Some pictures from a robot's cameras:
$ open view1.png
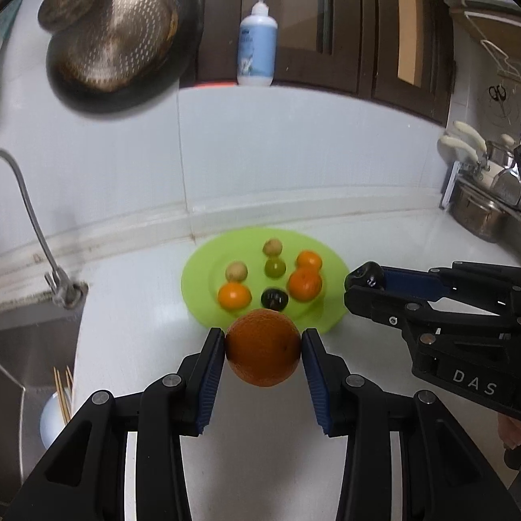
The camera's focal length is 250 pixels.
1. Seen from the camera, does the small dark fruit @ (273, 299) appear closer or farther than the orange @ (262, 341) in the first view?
Farther
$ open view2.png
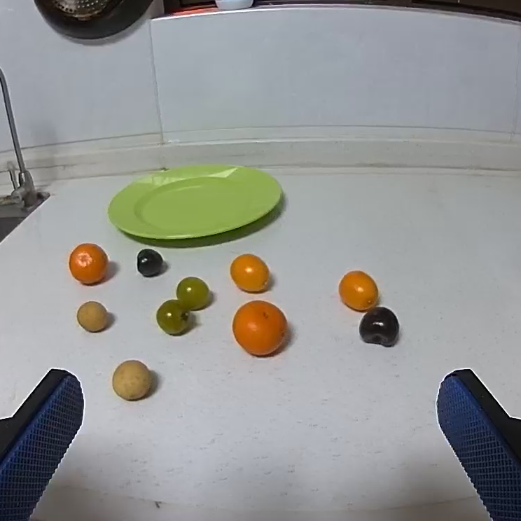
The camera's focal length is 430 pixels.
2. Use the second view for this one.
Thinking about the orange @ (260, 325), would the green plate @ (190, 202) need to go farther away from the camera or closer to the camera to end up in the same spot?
Closer
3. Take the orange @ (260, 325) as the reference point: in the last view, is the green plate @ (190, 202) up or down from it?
Up
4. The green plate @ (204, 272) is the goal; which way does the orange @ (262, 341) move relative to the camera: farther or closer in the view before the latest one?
Farther
